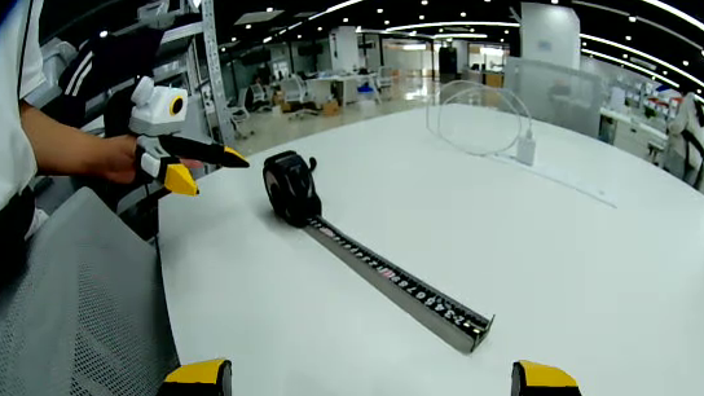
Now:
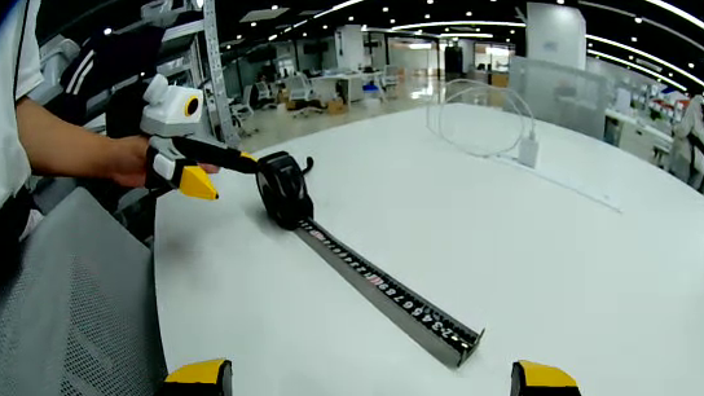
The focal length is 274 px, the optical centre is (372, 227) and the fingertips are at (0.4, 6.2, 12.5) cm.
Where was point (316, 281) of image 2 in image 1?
[328, 276]
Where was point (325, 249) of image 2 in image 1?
[335, 245]
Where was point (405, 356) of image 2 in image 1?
[413, 349]
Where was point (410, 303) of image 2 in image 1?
[423, 293]
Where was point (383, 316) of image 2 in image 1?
[396, 307]
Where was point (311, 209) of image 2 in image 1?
[319, 206]
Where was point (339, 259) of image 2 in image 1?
[350, 254]
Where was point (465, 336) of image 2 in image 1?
[477, 322]
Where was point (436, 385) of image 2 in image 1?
[438, 382]
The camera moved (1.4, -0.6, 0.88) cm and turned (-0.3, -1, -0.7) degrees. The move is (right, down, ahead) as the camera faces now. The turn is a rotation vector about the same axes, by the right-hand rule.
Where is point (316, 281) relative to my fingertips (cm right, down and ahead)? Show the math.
Match in image 1: (328, 276)
Lens distortion: small
Without the rotation = (328, 276) rotated by (0.3, 1, 0.7) degrees = (332, 274)
Shift in x = 332 − 316 = 16 px
Pixels from centre = 332 − 372 = -40 px
Depth = (focal length × move right − pixels from centre × move ahead) / shift = (274 × 1.4 − (-40) × 0.88) / 16 = (383.6 − (-35.2)) / 16 = 418.8 / 16 = 26.2 cm
Right of the camera ≈ -5.5 cm
Down from the camera ≈ 5.3 cm
From the fingertips = (right, down, depth) − fingertips = (-5.5, 5.3, 26.2) − (0.4, 6.2, 12.5) = (-5.9, -0.9, 13.7) cm
Between the fingers? no
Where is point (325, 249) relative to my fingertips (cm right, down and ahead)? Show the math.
Match in image 1: (335, 245)
Lens distortion: small
Without the rotation = (335, 245) rotated by (0.3, 1, 0.7) degrees = (340, 243)
Shift in x = 340 − 325 = 15 px
Pixels from centre = 340 − 372 = -32 px
Depth = (focal length × move right − pixels from centre × move ahead) / shift = (274 × 1.4 − (-32) × 0.88) / 15 = (383.6 − (-28.16)) / 15 = 411.76 / 15 = 27.5 cm
Right of the camera = (x − centre x) × depth / focal length = (325 − 372) × 27.5 / 274 = -4.7 cm
Down from the camera = (y − centre y) × depth / focal length = (249 − 227) × 27.5 / 274 = 2.2 cm
From the fingertips = (right, down, depth) − fingertips = (-4.7, 2.2, 27.5) − (0.4, 6.2, 12.5) = (-5.1, -4.0, 15.0) cm
Between the fingers? no
